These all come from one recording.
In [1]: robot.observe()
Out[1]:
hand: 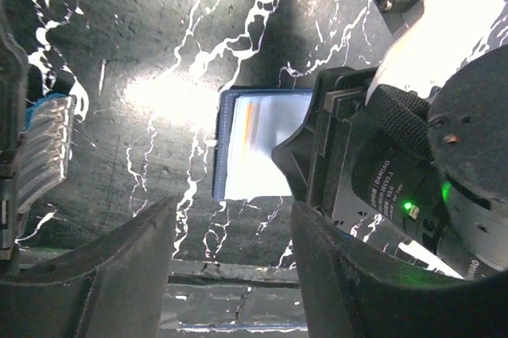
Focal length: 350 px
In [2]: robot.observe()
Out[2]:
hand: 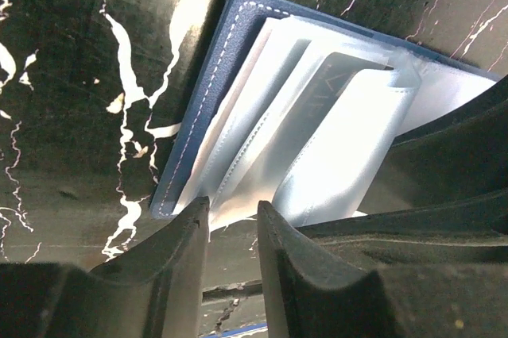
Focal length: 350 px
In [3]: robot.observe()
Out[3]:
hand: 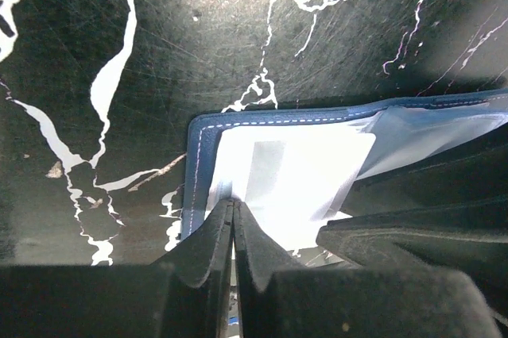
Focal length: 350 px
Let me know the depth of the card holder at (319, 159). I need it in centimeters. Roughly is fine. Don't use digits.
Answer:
Fourteen centimetres.
